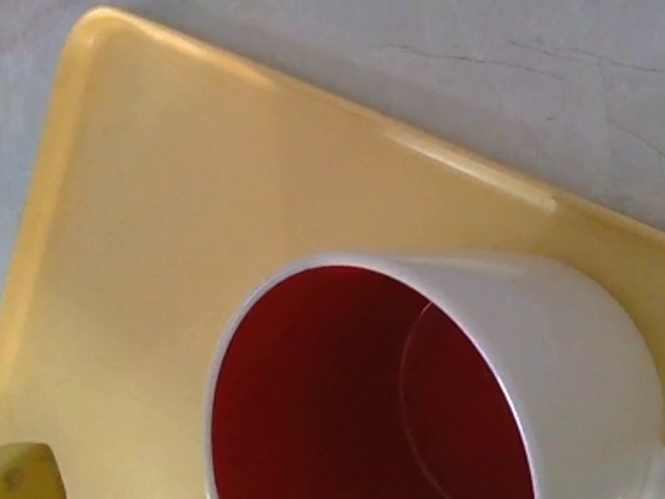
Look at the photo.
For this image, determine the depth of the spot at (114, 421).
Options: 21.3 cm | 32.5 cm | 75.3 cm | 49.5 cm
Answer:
32.5 cm
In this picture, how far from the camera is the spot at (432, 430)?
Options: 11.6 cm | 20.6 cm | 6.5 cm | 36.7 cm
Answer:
20.6 cm
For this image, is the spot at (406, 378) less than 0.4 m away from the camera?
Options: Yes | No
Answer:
Yes
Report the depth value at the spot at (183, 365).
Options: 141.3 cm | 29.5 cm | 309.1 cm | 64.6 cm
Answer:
29.5 cm
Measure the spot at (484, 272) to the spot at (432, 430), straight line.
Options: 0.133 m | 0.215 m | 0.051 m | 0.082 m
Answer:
0.082 m
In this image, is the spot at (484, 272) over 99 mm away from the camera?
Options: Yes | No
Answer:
Yes
